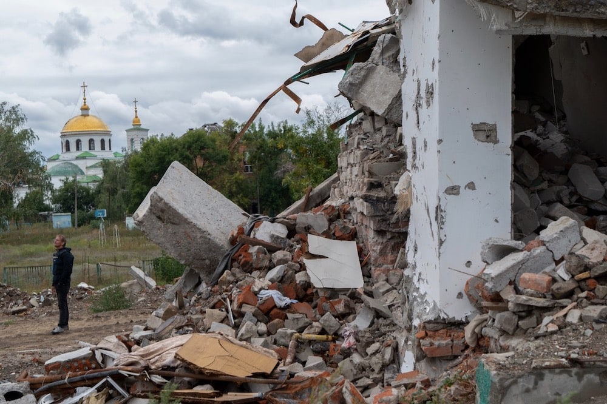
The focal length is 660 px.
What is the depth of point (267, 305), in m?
7.520
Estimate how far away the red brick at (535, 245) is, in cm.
514.5
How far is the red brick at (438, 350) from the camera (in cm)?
564.1
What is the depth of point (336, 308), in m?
7.324
